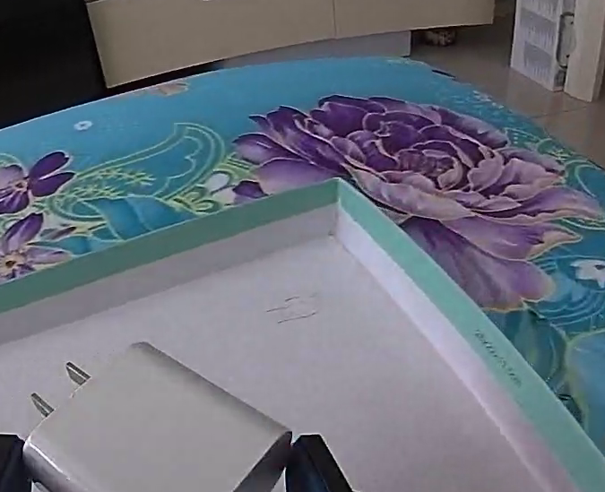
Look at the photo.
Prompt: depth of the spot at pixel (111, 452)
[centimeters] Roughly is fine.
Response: Estimated at 10 cm.

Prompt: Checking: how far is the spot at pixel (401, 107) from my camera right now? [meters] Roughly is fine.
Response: 0.38 m or so.

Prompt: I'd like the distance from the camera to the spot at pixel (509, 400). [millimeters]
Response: I'd estimate 180 mm.

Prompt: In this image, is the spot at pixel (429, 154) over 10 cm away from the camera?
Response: Yep

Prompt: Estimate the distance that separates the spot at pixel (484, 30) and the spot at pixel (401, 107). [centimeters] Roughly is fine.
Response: The distance is about 183 cm.

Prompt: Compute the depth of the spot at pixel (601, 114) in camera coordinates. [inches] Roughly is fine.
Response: Approximately 58 in.

